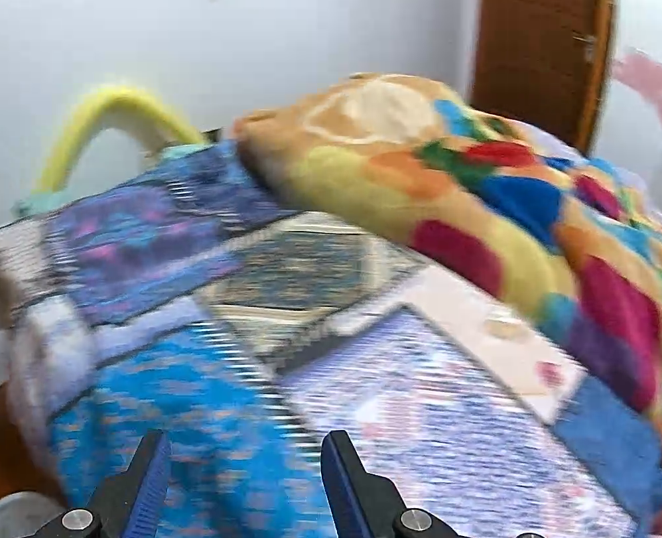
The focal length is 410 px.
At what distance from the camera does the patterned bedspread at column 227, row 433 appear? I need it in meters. It's 0.281m away.
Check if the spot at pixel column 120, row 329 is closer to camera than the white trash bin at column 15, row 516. yes
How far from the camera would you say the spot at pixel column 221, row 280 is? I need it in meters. Estimated at 0.431m.
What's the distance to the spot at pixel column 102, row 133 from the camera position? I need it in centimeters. 104.7cm or so.
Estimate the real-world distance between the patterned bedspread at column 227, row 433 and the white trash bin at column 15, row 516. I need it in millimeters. They're about 499mm apart.
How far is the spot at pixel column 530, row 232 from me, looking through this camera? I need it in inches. 20.2in.
